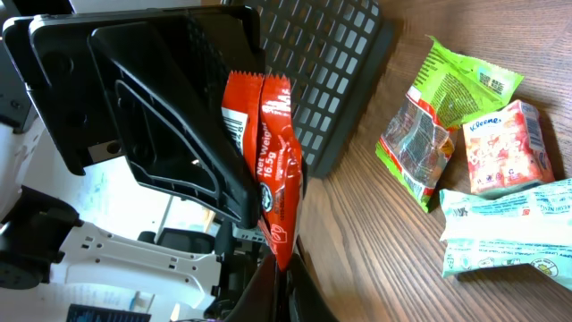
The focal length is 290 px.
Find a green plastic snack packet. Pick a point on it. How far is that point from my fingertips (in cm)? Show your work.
Where the fingertips would meet: pixel (282, 267), depth ~ 9.5 cm
Green plastic snack packet: pixel (463, 88), depth ~ 27.8 cm
Ahead = object depth - fingertip depth = 27.8 - 9.5 = 18.3 cm
Right of the fingertips ~ 17.5 cm
Down from the fingertips ~ -10.5 cm
Straight-line distance = sqrt(ahead**2 + right**2 + down**2) = sqrt(18.3**2 + 17.5**2 + (-10.5)**2) = 27.4 cm
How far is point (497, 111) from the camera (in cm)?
25.8
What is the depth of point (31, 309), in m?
2.447
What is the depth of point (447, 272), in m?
0.255
